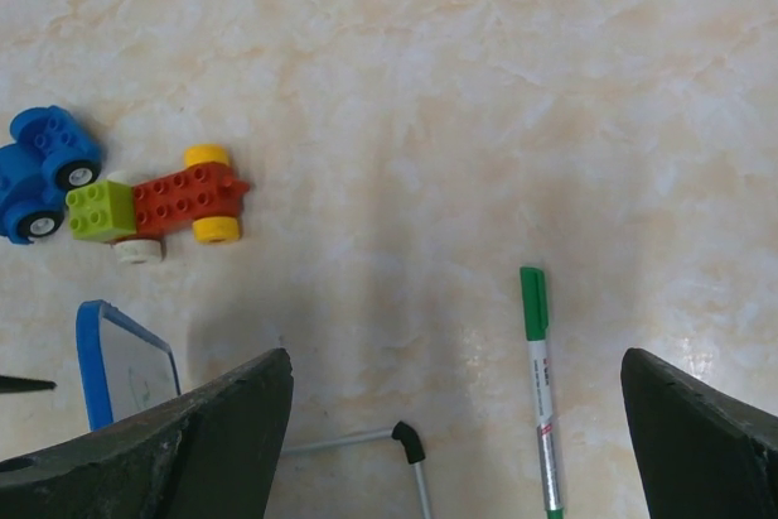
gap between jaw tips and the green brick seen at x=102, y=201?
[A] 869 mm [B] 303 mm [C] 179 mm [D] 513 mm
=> B
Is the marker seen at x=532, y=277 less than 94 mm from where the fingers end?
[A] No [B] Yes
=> A
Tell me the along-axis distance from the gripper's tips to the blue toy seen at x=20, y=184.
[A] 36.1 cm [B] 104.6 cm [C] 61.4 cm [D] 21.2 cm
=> D
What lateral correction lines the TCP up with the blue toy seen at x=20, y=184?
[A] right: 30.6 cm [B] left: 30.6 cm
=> B
